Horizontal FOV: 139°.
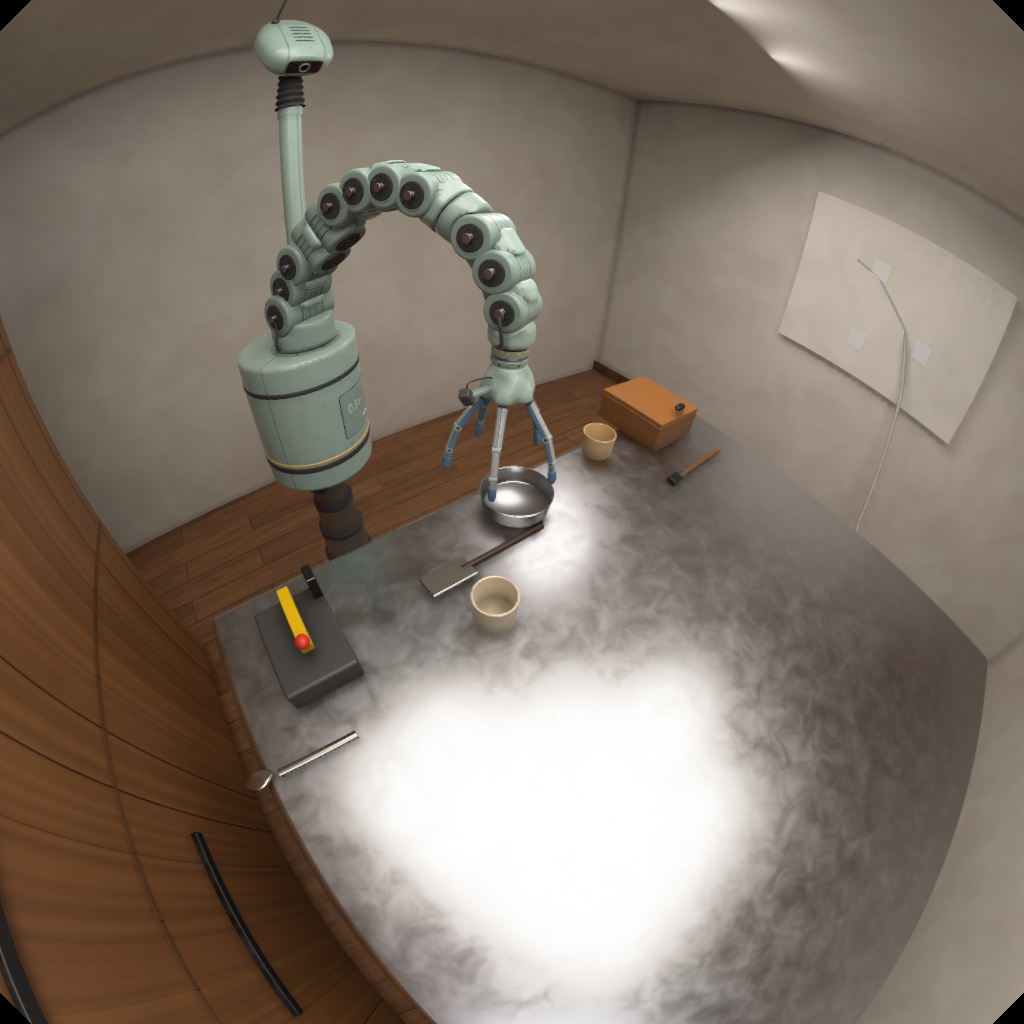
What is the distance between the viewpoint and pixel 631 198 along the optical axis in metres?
2.435

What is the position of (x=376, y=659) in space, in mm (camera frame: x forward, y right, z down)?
(724, -251, 273)

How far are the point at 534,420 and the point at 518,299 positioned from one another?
0.207 meters

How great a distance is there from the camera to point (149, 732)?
691 millimetres

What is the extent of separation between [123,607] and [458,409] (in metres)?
2.386

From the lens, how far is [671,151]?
6.516ft

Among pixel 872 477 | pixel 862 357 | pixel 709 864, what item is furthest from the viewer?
pixel 872 477

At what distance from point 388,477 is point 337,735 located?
1.870m

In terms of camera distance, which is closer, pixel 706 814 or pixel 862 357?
pixel 706 814

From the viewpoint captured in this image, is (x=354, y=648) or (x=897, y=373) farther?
(x=897, y=373)

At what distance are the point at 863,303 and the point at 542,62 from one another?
221.9 centimetres

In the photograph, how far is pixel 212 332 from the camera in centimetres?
152.9

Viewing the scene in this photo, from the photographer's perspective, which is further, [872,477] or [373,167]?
[872,477]

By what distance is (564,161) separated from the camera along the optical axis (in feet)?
6.657

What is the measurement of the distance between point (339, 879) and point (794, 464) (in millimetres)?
3054

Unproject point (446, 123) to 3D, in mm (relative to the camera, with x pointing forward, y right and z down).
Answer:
(1509, -337, -1997)

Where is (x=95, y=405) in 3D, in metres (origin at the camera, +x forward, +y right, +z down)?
(1.267, -1.977, -0.506)

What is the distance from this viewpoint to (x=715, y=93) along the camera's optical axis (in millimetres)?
1332

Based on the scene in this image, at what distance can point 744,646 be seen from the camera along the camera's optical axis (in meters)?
0.779

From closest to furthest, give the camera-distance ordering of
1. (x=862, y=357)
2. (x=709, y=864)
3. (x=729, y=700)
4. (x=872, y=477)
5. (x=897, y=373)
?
(x=709, y=864)
(x=729, y=700)
(x=897, y=373)
(x=862, y=357)
(x=872, y=477)

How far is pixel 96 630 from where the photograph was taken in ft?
2.164

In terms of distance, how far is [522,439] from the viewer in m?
2.680

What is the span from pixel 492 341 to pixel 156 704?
50.17 inches
